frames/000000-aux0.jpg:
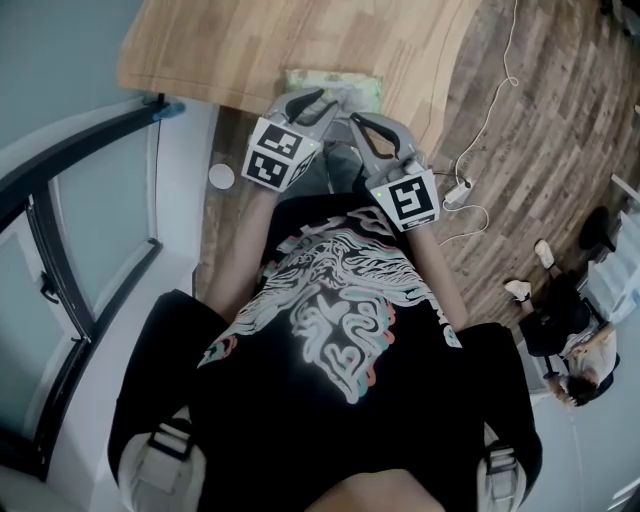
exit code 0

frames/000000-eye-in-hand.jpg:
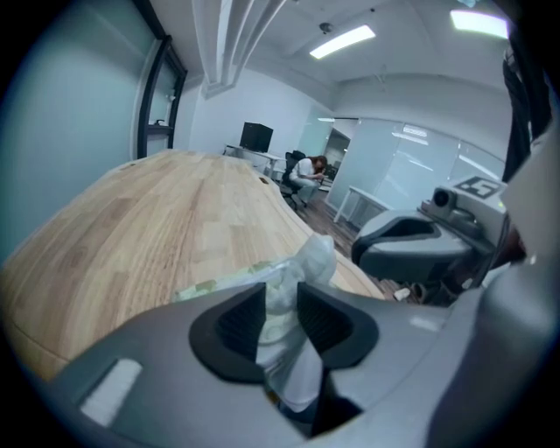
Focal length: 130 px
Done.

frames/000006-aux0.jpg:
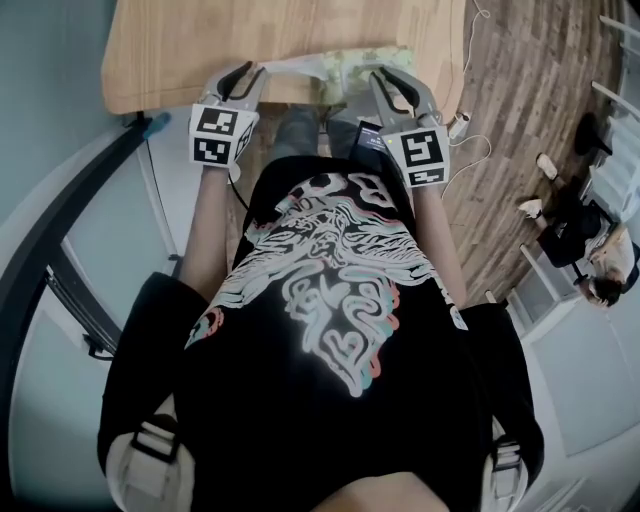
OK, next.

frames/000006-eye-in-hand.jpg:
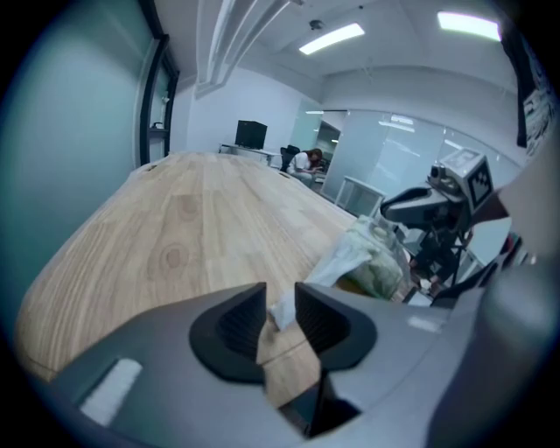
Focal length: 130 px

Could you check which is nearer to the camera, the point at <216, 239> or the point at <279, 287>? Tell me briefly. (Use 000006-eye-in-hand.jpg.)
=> Looks like the point at <279, 287>.
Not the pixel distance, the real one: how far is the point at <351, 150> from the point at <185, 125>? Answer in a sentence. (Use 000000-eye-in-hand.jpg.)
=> That's roughly 3.45 metres.
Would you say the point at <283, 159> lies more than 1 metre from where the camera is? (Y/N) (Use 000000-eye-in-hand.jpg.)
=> Y
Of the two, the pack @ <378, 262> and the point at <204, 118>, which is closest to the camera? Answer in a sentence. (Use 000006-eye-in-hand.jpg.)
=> The pack @ <378, 262> is closest.
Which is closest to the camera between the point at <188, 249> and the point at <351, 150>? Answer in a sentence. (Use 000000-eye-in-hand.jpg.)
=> The nearer one is the point at <188, 249>.
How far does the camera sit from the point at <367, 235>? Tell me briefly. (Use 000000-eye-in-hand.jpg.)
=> 0.09 metres from the camera.
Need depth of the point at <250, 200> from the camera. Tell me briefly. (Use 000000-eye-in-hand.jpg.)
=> Roughly 0.42 metres from the viewpoint.
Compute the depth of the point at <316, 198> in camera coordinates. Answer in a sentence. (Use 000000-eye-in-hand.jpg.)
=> The depth is 3.72 metres.
